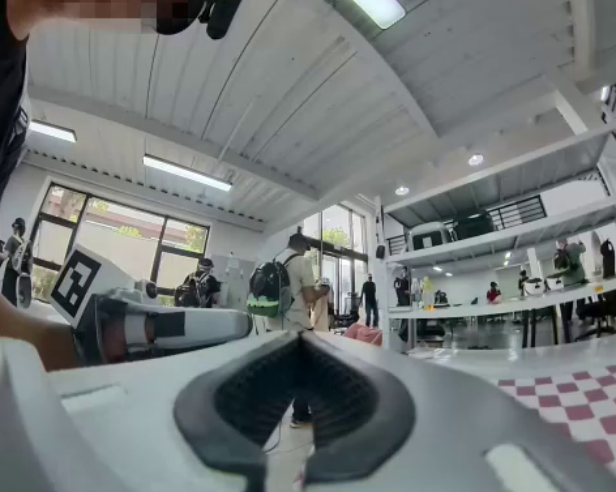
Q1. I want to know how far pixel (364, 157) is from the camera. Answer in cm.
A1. 252.1 centimeters.

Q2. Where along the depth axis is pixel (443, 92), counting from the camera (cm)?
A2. 143.8 centimeters.

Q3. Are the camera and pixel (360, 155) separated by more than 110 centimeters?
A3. Yes.

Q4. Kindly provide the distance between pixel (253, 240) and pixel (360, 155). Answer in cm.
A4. 320.0 centimeters.

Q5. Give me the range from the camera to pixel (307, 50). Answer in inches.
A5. 48.0 inches.

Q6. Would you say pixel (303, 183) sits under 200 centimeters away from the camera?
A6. No.

